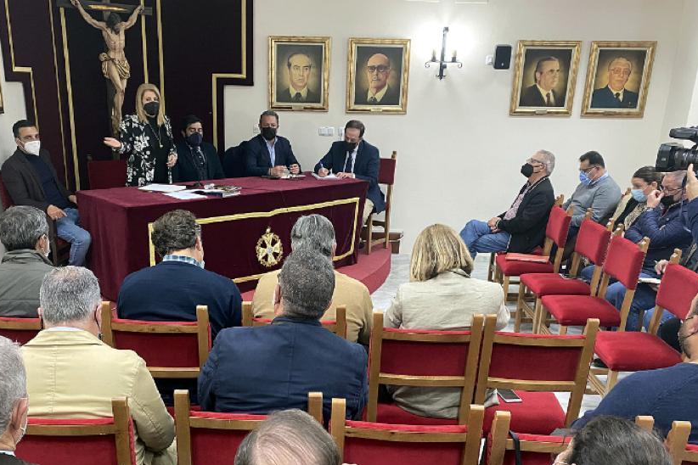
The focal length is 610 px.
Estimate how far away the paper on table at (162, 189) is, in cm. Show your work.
Endpoints: (139, 187), (186, 189)
Real span: about 37.3 cm
Span in the image = sqrt((186 - 139)^2 + (189 - 187)^2) = 47 px
Depth = focal length * real span / span in the image = 610 * 37.3 / 47 = 484.1 cm
